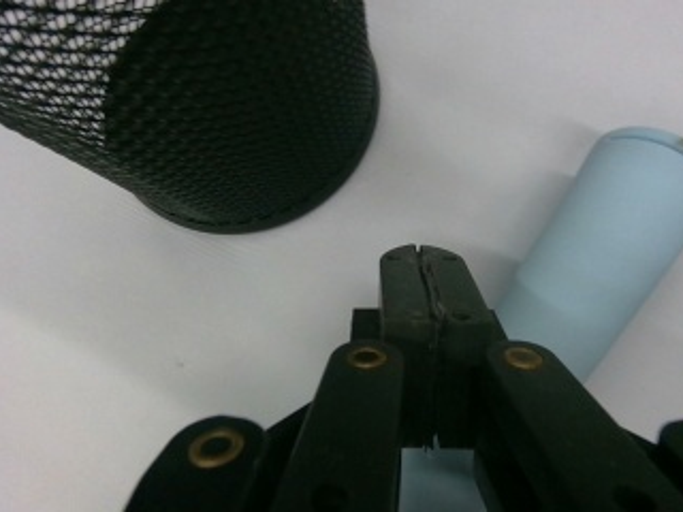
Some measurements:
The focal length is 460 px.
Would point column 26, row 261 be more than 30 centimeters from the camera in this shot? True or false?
false
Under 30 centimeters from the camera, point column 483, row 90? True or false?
true
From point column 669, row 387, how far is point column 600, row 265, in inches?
As the crow flies, point column 669, row 387 to point column 600, row 265 is 1.7 inches.
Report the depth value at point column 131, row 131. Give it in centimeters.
The camera is separated from point column 131, row 131 by 7.7 centimeters.
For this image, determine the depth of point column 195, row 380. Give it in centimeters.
The range from the camera to point column 195, row 380 is 12.9 centimeters.
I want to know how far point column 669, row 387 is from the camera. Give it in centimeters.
Looking through the camera, point column 669, row 387 is about 11.1 centimeters away.
